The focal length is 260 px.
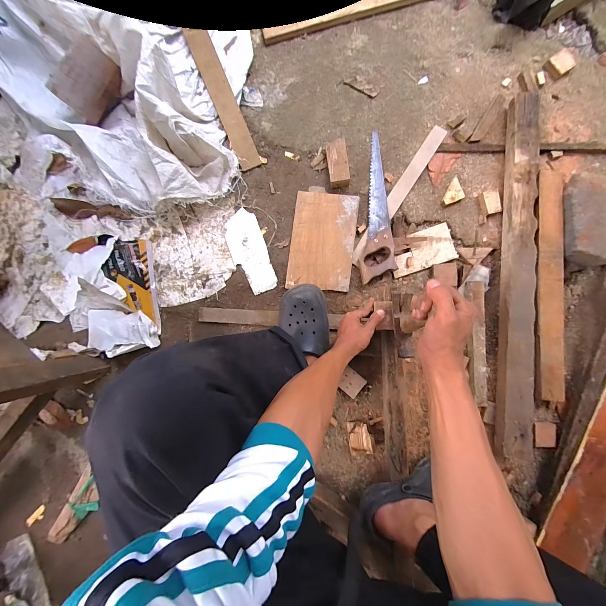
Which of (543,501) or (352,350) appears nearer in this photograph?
(352,350)

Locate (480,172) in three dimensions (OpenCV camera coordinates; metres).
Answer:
(0.480, -0.351, 0.699)

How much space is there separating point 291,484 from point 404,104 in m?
0.915

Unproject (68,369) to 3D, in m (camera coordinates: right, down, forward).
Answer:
(-0.549, 0.156, 0.607)

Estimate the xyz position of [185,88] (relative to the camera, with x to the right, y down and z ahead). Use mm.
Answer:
(-331, -608, 733)

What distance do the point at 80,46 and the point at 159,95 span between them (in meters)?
0.240

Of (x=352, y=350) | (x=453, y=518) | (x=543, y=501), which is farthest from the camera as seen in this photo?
(x=543, y=501)

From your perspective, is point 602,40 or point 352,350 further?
point 602,40

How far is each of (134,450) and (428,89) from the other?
39.23 inches

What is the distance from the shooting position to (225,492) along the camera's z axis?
0.207 metres

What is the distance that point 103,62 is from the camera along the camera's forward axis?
0.663m

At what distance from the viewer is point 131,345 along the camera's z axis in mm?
692

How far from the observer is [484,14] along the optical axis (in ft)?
2.385

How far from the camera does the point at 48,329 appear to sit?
0.743m

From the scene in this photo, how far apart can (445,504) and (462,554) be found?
38mm

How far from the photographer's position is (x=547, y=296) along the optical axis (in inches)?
24.59

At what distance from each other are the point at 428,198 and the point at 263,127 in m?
0.504

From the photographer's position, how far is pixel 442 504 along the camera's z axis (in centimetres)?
27.9

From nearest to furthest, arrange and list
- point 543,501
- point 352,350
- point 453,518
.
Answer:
1. point 453,518
2. point 352,350
3. point 543,501

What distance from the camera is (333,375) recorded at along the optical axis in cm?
38.8

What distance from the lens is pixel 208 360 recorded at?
0.822 feet

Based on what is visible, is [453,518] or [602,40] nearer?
[453,518]

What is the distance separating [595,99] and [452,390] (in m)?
0.959
